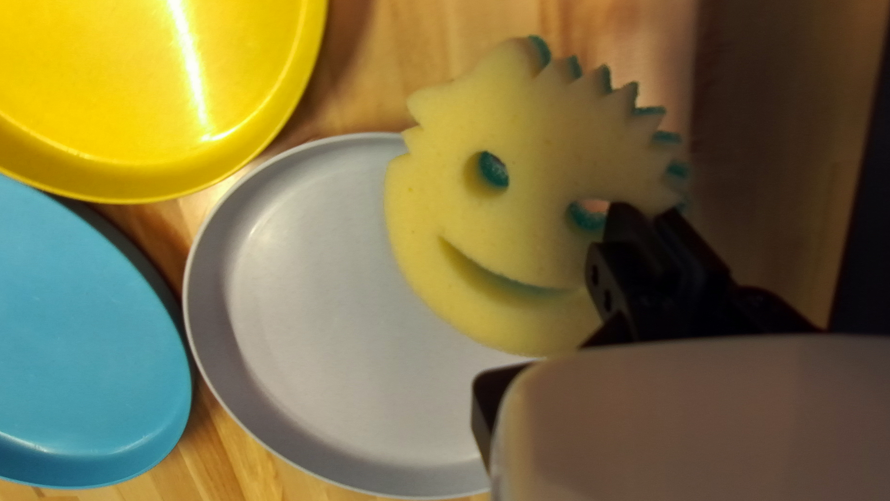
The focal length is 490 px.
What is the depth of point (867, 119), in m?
0.237
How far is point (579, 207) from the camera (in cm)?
16.0
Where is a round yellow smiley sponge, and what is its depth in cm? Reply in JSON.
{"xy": [536, 143], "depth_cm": 14.6}
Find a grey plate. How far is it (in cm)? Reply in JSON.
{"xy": [338, 369], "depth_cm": 32.1}
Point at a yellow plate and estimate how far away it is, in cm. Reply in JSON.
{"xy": [153, 86], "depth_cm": 25.3}
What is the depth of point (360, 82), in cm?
24.8
